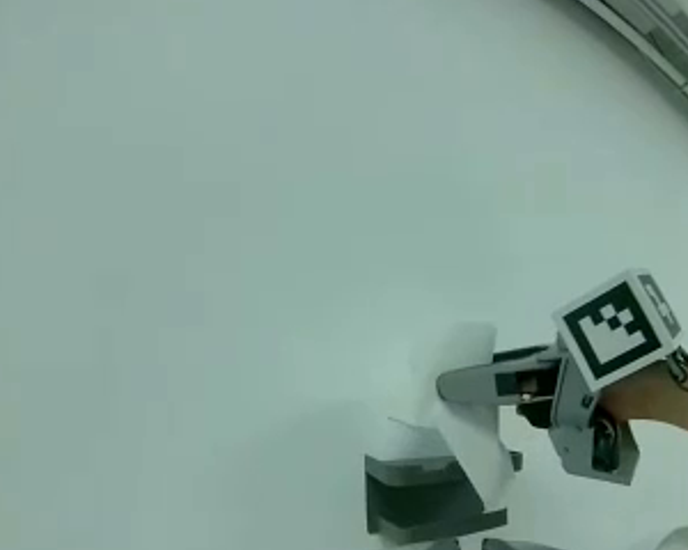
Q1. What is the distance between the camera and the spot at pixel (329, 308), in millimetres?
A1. 426

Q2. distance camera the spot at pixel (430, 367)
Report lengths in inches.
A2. 11

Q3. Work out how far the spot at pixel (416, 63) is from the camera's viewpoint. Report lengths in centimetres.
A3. 62

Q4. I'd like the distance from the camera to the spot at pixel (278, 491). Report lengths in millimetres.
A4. 340

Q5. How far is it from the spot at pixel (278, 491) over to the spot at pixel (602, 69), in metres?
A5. 1.39

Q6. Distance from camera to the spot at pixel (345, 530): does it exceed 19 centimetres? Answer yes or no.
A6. Yes

